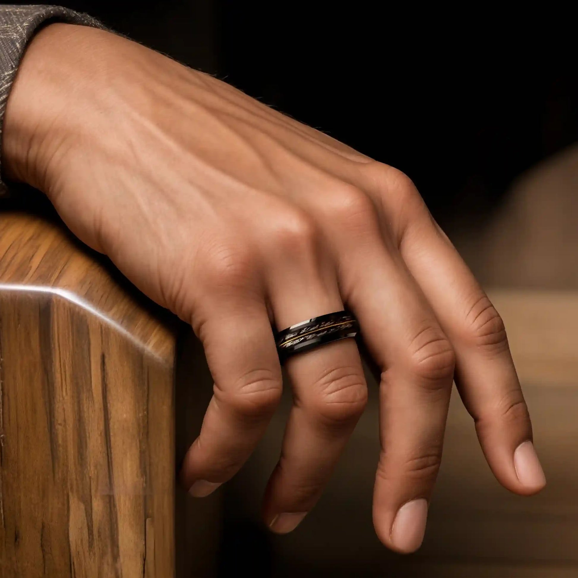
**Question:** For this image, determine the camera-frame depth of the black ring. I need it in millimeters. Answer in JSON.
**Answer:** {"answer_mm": 248}

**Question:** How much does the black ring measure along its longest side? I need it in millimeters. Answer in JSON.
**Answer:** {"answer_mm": 21}

